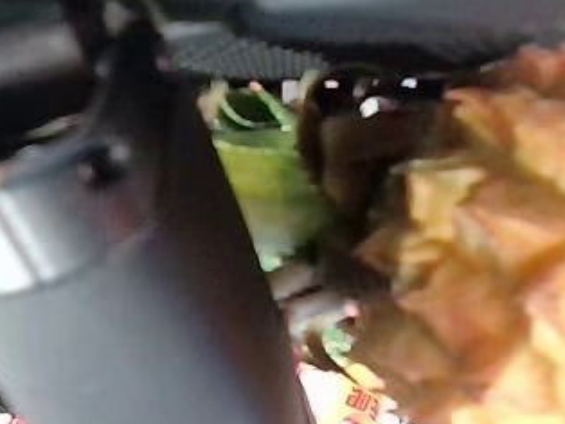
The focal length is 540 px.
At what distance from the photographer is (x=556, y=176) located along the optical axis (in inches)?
3.06

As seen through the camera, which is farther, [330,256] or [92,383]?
[330,256]

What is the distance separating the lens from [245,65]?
0.229 ft

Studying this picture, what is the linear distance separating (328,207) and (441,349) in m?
0.033

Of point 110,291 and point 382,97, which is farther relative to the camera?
point 382,97

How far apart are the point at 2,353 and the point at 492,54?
0.081m

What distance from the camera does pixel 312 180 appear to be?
103 mm

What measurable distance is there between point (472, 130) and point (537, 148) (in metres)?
0.010

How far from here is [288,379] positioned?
80mm

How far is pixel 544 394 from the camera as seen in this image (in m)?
0.076

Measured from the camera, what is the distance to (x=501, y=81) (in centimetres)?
8.7

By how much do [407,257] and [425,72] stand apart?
0.030 m

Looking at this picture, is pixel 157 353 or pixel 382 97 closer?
pixel 157 353

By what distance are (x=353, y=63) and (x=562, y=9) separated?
2.6 centimetres

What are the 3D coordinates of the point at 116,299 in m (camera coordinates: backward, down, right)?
(-0.059, 0.010, -0.019)

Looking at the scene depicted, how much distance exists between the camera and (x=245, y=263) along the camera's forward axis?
0.072 metres

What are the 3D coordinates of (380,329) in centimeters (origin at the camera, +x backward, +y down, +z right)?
(-9.2, 2.0, 1.6)

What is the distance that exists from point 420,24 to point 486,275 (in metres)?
0.038

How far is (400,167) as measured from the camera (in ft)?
0.297

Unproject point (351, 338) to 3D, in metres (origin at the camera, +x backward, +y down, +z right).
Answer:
(-0.098, 0.023, 0.012)

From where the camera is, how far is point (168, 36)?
6.3 centimetres
